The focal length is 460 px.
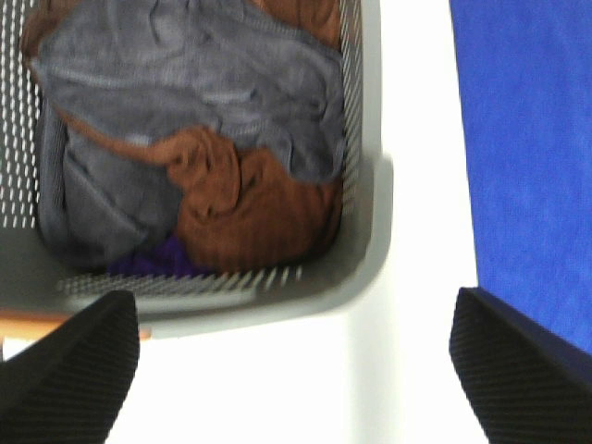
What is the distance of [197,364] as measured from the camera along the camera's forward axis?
411 millimetres

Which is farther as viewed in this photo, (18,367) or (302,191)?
(302,191)

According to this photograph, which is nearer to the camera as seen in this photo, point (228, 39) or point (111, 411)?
point (111, 411)

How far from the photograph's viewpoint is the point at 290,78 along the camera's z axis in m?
0.393

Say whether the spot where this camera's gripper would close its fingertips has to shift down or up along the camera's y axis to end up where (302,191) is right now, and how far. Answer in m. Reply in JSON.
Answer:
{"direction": "up", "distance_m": 0.041}

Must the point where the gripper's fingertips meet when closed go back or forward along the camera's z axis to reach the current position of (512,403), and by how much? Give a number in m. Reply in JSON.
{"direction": "back", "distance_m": 0.027}

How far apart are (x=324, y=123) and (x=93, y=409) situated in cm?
32.5

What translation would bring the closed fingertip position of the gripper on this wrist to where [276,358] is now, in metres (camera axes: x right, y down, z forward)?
(-0.016, 0.108, 0.288)

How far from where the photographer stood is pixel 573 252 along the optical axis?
1.334ft

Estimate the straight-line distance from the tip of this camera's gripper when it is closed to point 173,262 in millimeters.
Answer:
271

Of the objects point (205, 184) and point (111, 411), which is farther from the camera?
point (205, 184)

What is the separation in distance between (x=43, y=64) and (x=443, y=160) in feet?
1.149

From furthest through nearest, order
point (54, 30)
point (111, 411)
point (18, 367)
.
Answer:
point (54, 30), point (111, 411), point (18, 367)

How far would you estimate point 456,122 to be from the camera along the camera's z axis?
16.48 inches

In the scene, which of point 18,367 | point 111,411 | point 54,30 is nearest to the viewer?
point 18,367

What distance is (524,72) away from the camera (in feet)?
1.375

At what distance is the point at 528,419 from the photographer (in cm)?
8.8

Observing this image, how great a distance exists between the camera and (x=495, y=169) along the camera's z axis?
1.358ft

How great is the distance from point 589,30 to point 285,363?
1.344 feet

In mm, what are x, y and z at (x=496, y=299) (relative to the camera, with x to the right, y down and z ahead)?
(47, 23, 107)

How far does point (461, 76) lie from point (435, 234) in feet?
0.481

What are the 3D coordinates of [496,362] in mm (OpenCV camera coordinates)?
(44, 35, 99)

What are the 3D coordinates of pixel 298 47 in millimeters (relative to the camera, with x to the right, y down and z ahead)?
(4, -132, 393)

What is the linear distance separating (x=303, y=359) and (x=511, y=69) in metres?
0.322

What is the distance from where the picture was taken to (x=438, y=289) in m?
0.408

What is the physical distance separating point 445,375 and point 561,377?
1.176 ft

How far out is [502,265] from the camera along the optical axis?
0.408 metres
